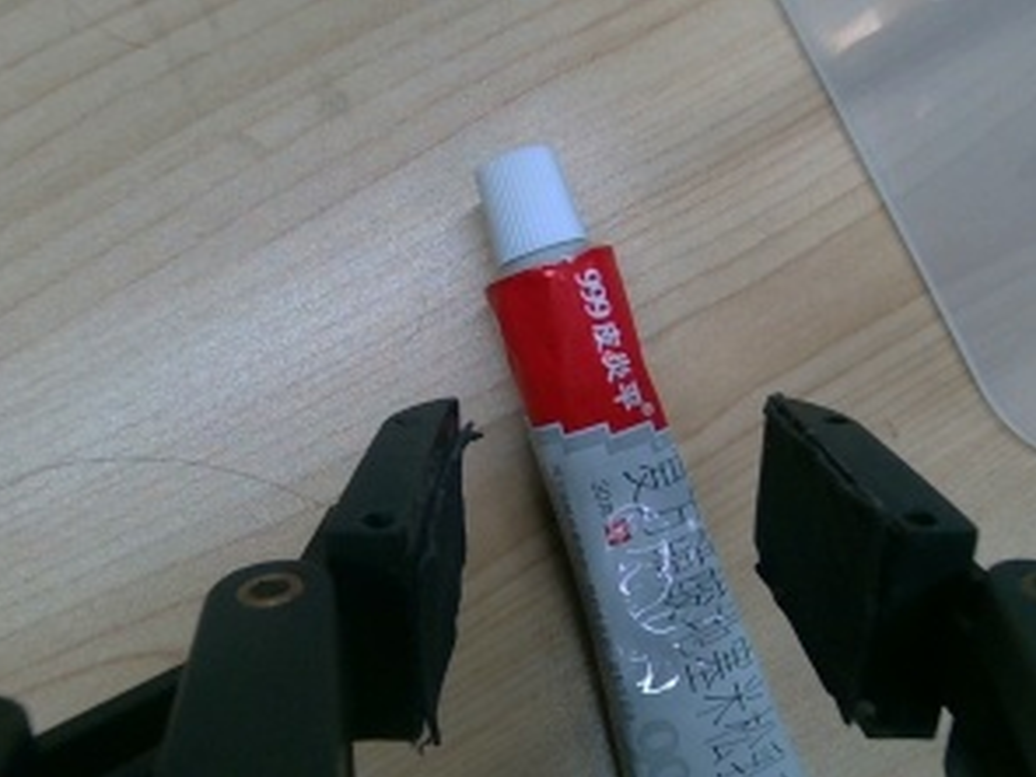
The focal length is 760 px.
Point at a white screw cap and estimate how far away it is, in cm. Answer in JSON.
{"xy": [533, 222], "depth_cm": 11.9}
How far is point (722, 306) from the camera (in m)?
0.138
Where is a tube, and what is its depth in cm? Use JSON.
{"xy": [708, 764], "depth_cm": 12.3}
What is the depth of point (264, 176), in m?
0.129
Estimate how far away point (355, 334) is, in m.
0.131
